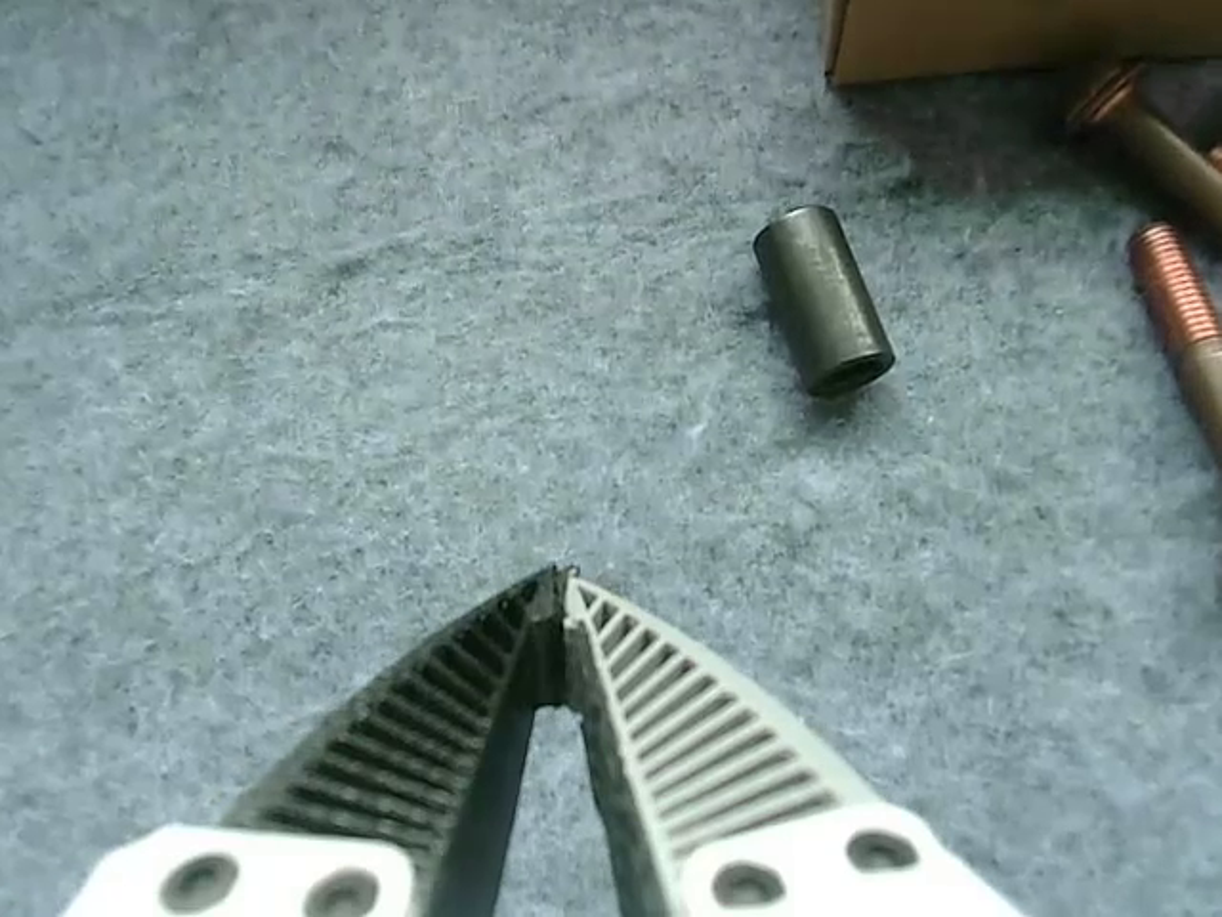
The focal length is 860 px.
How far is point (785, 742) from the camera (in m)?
0.093
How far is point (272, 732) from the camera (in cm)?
17.0
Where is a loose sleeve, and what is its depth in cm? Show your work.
Location: (827, 300)
Opposite edges: (784, 214), (857, 389)
Span in pixels = sqrt((857 - 784)^2 + (389 - 214)^2) = 190 px
Actual span: about 3.7 cm
Depth = focal length * actual span / span in pixels = 860 * 3.7 / 190 = 16.7 cm
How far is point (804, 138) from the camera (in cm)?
19.1
